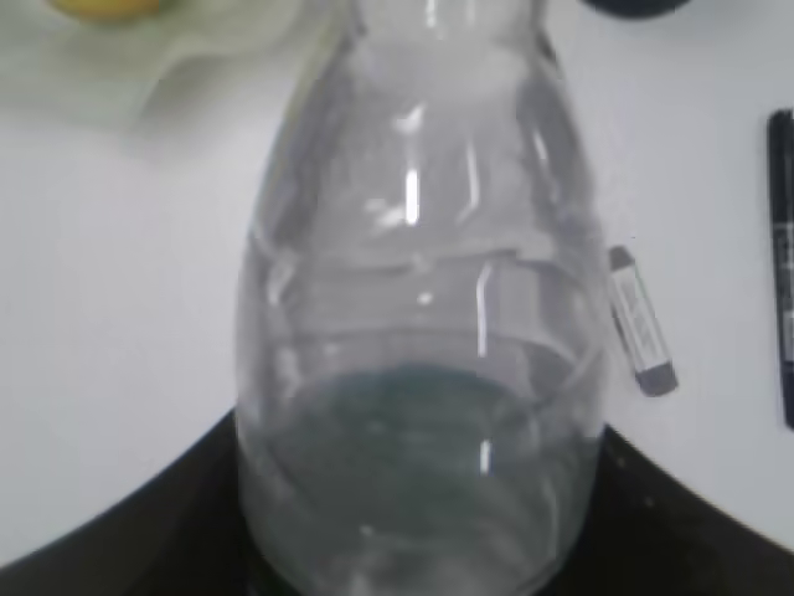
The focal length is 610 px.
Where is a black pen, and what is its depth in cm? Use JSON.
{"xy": [782, 124], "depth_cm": 26.4}
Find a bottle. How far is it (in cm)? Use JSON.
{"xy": [469, 198], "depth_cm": 28.0}
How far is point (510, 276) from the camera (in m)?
0.274
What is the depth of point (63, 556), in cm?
6.7
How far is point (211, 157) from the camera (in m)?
0.268
